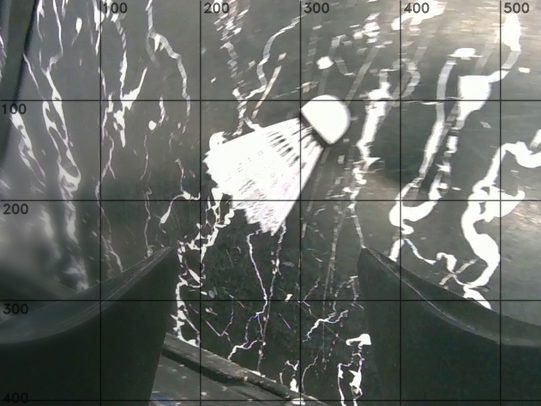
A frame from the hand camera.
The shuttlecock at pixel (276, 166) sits 9.7 in from the camera.
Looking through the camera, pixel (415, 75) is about 7.7 in away.
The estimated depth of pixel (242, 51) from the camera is 9.1 in.
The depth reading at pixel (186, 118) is 10.3 in.
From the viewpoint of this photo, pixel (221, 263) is 11.6 in away.
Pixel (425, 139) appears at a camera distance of 8.1 in.
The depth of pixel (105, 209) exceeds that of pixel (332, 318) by 2.2 in.
